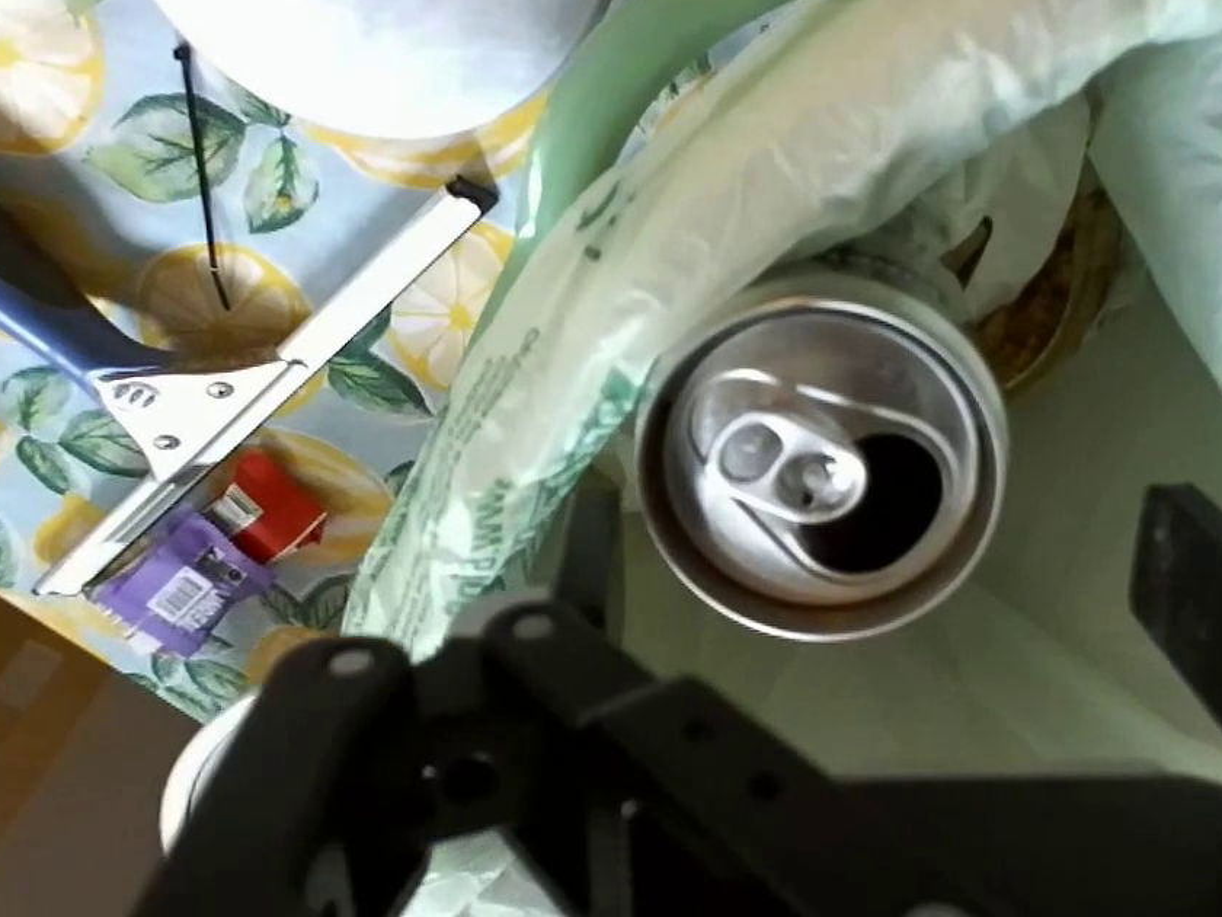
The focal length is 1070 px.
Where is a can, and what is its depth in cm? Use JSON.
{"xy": [819, 424], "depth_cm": 15.0}
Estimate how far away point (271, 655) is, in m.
0.51
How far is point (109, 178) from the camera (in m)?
0.38
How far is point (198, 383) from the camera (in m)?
0.40
